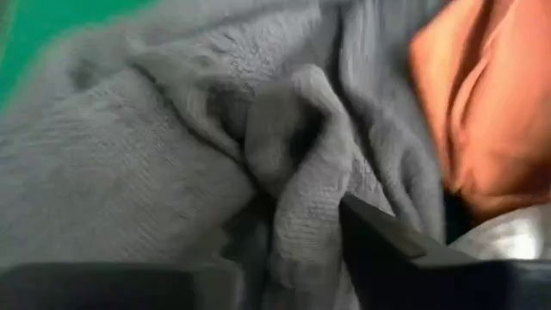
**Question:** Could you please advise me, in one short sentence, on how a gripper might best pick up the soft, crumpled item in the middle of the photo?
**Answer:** Pinch one of its raised folds gently and lift it slowly.

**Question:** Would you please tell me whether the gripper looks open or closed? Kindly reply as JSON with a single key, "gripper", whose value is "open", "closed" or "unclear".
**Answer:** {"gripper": "open"}

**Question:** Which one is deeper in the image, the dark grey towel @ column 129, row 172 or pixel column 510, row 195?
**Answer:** pixel column 510, row 195

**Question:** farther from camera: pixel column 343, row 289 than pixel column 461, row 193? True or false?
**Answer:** False.

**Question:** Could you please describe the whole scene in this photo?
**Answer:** A crumpled grey cloth fills most of the view, with an orange item that looks like fabric at the upper right and a shiny silvery item at the lower right. A green surface shows in the upper left corner. Dark, blurry shapes that look like parts of the gripper appear along the bottom edge.

